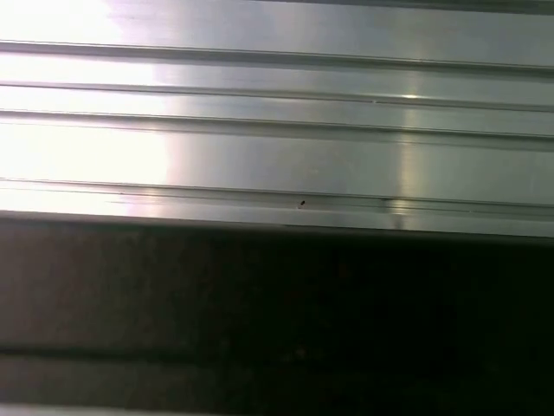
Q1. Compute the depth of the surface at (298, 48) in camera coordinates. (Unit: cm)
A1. 18.9 centimetres

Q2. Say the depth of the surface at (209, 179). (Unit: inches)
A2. 7.5 inches

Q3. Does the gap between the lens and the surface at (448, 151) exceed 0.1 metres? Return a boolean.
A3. True

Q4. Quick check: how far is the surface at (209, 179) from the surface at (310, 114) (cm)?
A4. 6.6 centimetres

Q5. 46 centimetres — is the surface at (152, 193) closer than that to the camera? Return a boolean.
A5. True

